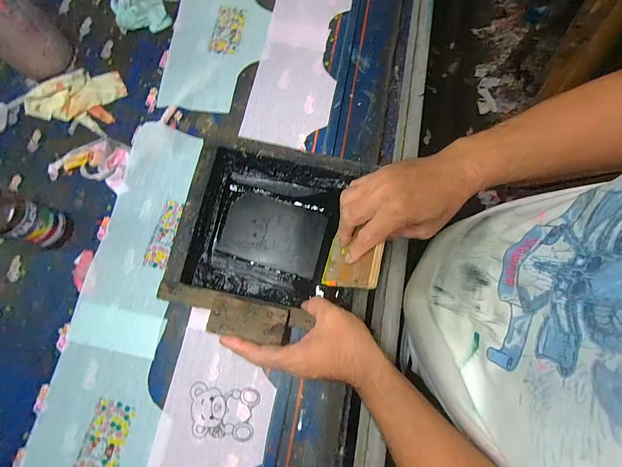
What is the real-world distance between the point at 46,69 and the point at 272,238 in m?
0.459

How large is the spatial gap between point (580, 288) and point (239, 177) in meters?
0.412

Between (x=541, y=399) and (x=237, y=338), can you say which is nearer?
(x=541, y=399)

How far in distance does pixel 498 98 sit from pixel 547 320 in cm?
186.3

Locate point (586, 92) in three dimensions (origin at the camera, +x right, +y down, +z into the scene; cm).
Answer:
(28.2, -14.4, 32.4)

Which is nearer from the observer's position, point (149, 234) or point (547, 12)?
point (149, 234)

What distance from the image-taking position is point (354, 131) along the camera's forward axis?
51.8cm

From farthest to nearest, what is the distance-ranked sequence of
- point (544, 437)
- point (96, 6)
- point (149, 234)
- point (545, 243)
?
1. point (96, 6)
2. point (149, 234)
3. point (545, 243)
4. point (544, 437)

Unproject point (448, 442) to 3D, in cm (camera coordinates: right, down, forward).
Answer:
(14.2, 21.5, 32.4)

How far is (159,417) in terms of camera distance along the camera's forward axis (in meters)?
0.400

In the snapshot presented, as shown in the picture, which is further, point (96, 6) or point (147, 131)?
point (96, 6)

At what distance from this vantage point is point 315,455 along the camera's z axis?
39.8cm

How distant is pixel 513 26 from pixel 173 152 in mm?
2161

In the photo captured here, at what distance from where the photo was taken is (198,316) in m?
0.431

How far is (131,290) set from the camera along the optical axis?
1.449 feet

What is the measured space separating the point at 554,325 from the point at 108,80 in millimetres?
671

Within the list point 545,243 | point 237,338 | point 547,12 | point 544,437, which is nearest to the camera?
point 544,437

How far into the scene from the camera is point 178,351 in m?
0.428

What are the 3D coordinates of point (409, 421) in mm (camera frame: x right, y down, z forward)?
(100, 191, 320)

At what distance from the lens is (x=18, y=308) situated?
0.438 m

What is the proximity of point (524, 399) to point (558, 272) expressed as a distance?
0.337ft

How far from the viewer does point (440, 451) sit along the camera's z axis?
1.027 ft

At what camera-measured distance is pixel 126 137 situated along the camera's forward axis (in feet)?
1.620
